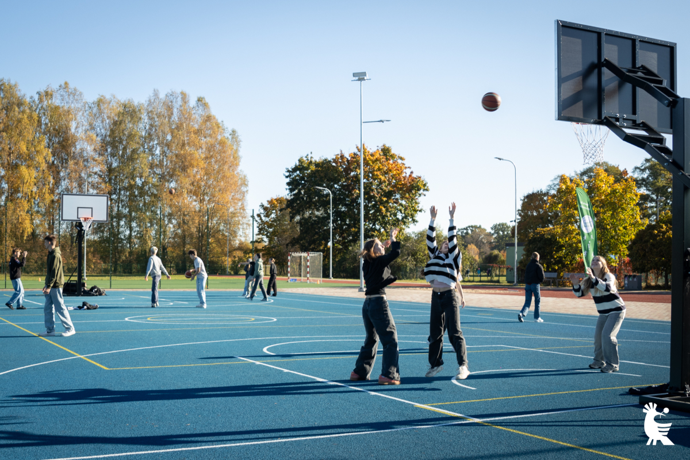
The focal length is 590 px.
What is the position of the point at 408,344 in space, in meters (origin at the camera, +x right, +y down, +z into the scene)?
(1.32, 2.38, 12.39)

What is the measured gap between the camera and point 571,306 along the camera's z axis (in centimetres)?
2525

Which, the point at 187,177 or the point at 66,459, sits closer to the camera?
the point at 66,459

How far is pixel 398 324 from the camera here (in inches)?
652

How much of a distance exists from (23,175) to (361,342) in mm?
47857

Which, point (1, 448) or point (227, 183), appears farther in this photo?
point (227, 183)

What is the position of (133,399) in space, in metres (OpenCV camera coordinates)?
(-2.54, 2.03, 7.14)

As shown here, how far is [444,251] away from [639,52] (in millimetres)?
3875

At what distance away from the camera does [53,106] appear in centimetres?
5428

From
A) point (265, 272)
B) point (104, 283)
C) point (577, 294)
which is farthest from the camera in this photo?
point (265, 272)

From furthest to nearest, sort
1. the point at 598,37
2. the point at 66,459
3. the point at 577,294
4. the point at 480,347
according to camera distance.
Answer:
the point at 480,347, the point at 577,294, the point at 598,37, the point at 66,459

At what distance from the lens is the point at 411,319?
1814cm

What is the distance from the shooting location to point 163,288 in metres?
36.8

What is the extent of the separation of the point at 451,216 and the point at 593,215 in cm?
484

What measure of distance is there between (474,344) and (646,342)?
4041 mm

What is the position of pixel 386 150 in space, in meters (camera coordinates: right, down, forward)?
(3.92, -7.53, 56.69)

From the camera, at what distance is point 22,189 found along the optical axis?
5109 cm

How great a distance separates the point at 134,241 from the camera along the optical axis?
5047 centimetres

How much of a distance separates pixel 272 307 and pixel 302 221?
3890cm

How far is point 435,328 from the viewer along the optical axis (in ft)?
28.3

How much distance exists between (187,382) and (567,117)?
6.24 metres

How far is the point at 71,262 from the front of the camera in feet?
139

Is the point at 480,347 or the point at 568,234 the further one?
the point at 568,234
